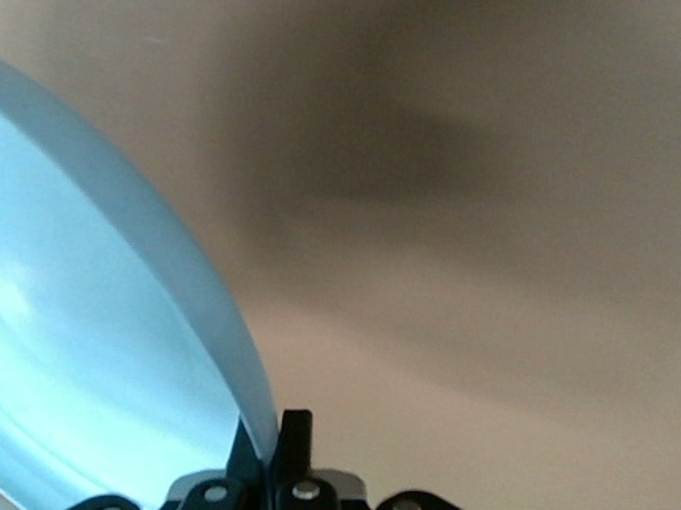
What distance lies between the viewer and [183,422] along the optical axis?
0.656 feet

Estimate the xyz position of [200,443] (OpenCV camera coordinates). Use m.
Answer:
(-0.045, 0.061, 0.199)

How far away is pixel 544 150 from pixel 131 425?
0.175 m

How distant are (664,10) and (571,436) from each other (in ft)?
0.678

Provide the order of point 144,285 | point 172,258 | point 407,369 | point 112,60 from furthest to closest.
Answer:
point 407,369 → point 112,60 → point 144,285 → point 172,258

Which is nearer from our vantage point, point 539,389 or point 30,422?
point 30,422

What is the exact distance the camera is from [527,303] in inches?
10.48

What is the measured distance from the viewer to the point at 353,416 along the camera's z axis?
375 millimetres

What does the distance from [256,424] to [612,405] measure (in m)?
0.204

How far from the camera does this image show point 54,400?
0.738ft

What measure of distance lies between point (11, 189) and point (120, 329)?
0.176ft

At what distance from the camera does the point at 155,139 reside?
301 millimetres

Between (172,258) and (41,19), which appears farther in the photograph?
(41,19)

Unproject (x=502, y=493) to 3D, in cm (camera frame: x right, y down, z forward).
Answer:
(9.2, 13.6, 36.0)

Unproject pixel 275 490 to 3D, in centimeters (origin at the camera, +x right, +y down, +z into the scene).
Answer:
(-1.3, 4.8, 12.7)

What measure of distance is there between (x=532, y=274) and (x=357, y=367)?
0.125 m

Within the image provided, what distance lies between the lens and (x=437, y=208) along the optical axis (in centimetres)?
25.5

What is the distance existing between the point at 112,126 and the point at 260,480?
9.15 inches

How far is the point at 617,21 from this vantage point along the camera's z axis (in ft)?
0.608

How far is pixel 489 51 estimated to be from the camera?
0.677 ft

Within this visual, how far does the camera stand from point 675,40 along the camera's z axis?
182 mm

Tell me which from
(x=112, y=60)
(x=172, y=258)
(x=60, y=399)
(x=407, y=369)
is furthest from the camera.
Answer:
(x=407, y=369)

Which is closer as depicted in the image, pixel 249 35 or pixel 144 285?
pixel 144 285
